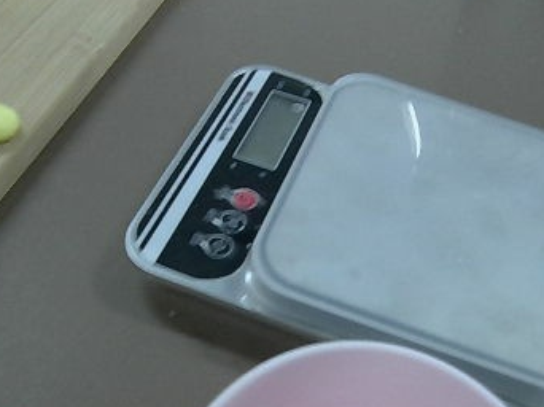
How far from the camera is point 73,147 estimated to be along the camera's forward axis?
1.203ft

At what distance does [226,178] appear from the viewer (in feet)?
1.100

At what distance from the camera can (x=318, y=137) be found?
34.0 cm

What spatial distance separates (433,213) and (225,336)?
3.98 inches

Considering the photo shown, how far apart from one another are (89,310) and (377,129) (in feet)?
0.504

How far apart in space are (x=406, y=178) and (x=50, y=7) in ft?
0.725

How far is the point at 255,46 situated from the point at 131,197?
14.2 cm

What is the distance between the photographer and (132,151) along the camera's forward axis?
370mm

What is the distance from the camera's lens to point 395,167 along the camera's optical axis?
33.0 centimetres

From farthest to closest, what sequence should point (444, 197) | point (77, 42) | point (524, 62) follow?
point (524, 62)
point (77, 42)
point (444, 197)

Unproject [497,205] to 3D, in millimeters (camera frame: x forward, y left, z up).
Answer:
(320, -97, -1)

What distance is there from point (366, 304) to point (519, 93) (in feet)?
0.766

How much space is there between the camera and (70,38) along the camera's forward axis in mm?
399

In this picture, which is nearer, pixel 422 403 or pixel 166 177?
pixel 422 403

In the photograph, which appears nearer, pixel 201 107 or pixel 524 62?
pixel 201 107

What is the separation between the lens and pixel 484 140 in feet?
1.157

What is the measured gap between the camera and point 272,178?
338 millimetres

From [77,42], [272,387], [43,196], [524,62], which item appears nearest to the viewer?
[272,387]

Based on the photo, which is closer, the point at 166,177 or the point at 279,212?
the point at 279,212

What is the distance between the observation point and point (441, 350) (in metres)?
0.264

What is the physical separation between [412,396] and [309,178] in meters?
0.172

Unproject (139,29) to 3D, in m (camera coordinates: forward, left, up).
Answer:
(0.435, 0.076, 0.099)

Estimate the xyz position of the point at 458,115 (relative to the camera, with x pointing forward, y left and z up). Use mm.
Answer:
(364, -91, 43)
